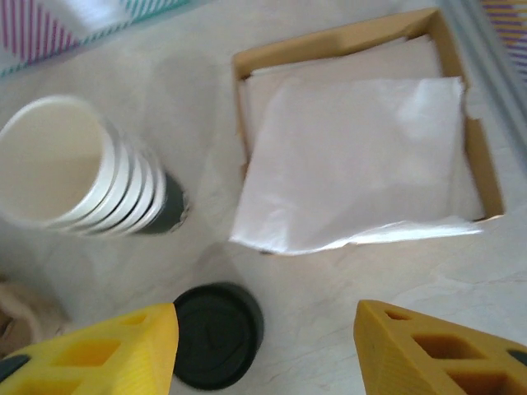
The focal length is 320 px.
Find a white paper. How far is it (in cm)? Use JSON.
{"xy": [352, 160], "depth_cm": 32.5}
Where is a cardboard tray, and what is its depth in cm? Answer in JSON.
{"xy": [347, 40], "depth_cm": 34.4}
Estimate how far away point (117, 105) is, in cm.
41.8
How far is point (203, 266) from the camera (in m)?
0.358
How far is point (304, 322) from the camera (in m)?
0.330
